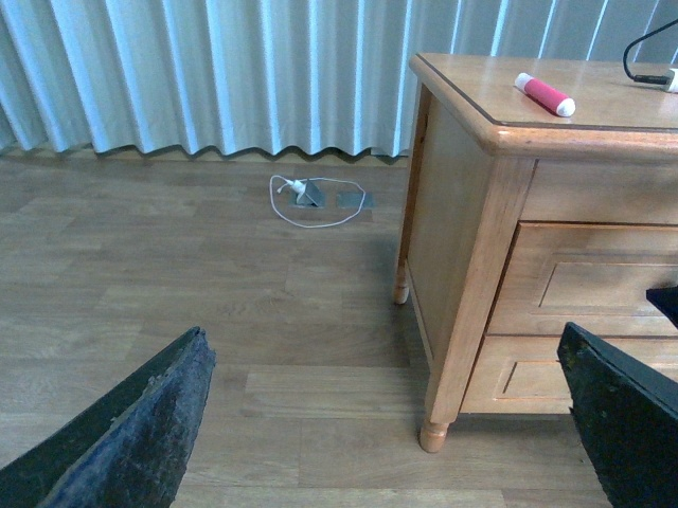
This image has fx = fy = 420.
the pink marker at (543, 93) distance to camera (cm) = 39.7
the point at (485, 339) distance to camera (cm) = 48.6
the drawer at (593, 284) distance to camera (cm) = 44.6
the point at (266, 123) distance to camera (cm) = 150.5
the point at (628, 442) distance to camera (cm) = 7.7
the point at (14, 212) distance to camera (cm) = 118.3
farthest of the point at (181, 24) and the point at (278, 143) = point at (278, 143)
